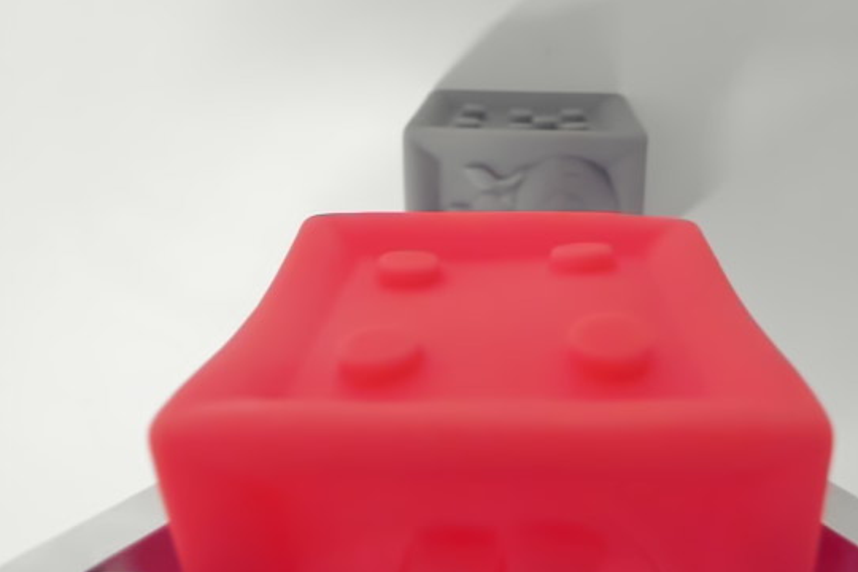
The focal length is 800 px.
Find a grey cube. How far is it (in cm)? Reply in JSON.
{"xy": [483, 151], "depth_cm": 17.5}
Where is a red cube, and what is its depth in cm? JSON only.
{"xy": [579, 390], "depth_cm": 7.1}
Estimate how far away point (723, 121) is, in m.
0.225
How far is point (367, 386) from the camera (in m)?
0.071
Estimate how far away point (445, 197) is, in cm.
17.8
